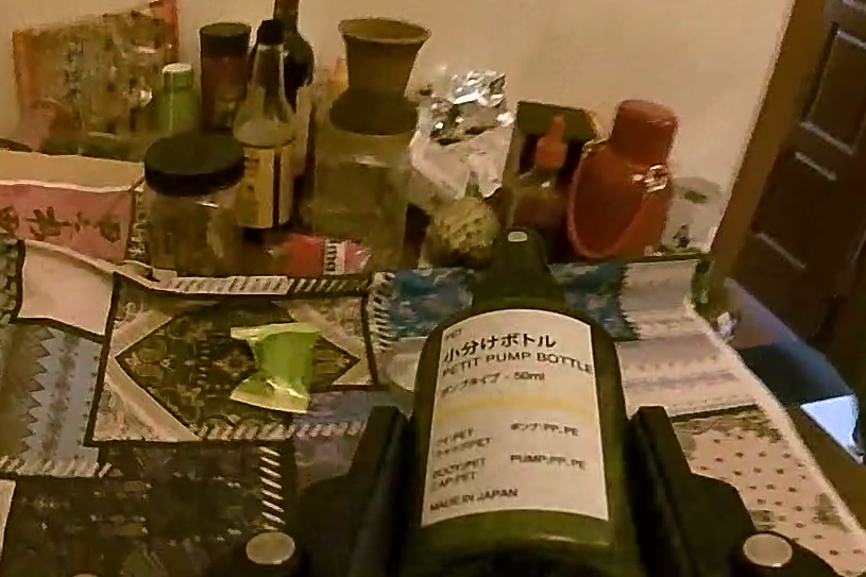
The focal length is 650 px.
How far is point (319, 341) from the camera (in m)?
0.55
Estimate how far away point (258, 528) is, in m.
0.38
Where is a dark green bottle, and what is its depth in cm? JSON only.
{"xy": [522, 543], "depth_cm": 8.2}
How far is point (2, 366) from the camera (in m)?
0.38
